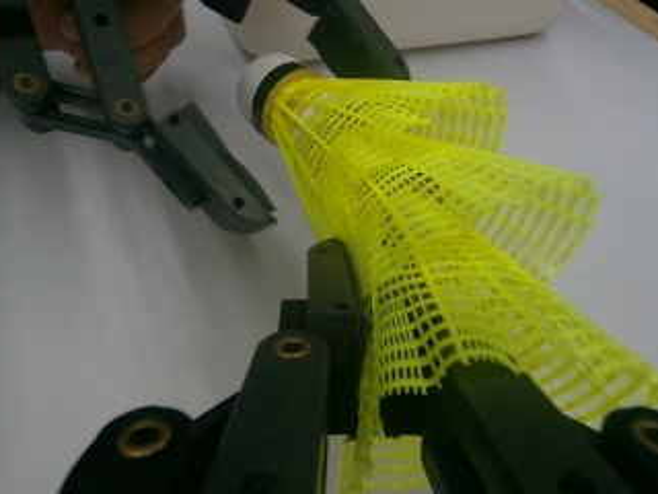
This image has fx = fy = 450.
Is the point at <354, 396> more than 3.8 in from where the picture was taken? no
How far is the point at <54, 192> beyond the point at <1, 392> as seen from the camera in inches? 1.9
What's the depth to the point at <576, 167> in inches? 9.6
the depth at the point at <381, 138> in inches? 3.9
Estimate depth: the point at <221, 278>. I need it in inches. 6.9
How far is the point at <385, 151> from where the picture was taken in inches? 3.8
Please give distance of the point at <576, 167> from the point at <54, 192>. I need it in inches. 10.2
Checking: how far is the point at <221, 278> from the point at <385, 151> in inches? 4.0
